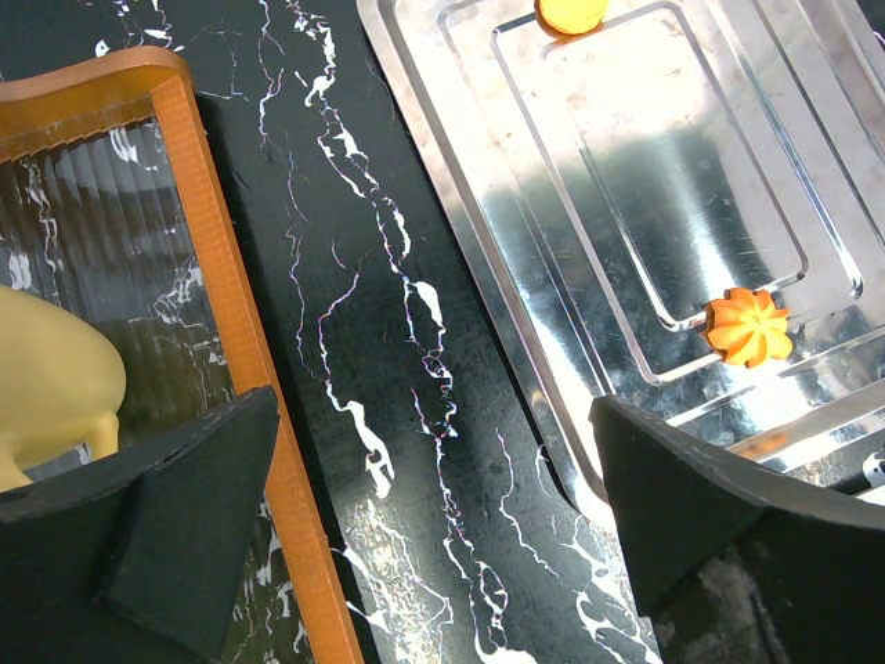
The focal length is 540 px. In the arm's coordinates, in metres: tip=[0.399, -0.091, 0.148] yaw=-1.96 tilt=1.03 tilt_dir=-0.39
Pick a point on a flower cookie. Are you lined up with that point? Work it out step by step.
Flower cookie: at (748, 327)
Going straight down, the gripper lands at: (440, 415)
Offset right in the image ~ 0.158 m
Offset up in the image ~ 0.045 m
Image right, in the arm's axes = (cos(yaw), sin(yaw)) = (cos(-1.96), sin(-1.96)) = (-0.379, -0.925)
Image up, in the arm's axes = (-sin(yaw), cos(yaw)) = (0.925, -0.379)
Move = offset right * image right + offset up * image up = 0.158 * (-0.379, -0.925) + 0.045 * (0.925, -0.379) = (-0.018, -0.163) m
New position = tip + move = (0.399, -0.091) + (-0.018, -0.163) = (0.381, -0.254) m
Distance to move = sqrt((-0.018)**2 + (-0.163)**2) = 0.164 m
Lined up (within 0.02 m)? 0.164 >= 0.02, so no
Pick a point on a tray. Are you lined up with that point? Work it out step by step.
Tray: at (457, 208)
Going straight down, the gripper lands at: (440, 415)
Offset right in the image ~ 0.008 m
Offset up in the image ~ 0.110 m
Image right, in the arm's axes = (cos(yaw), sin(yaw)) = (cos(-1.96), sin(-1.96)) = (-0.379, -0.925)
Image up, in the arm's axes = (-sin(yaw), cos(yaw)) = (0.925, -0.379)
Move = offset right * image right + offset up * image up = 0.008 * (-0.379, -0.925) + 0.110 * (0.925, -0.379) = (0.099, -0.049) m
New position = tip + move = (0.399, -0.091) + (0.099, -0.049) = (0.498, -0.140) m
Distance to move = sqrt(0.099**2 + (-0.049)**2) = 0.110 m
Lined up (within 0.02 m)? 0.110 >= 0.02, so no
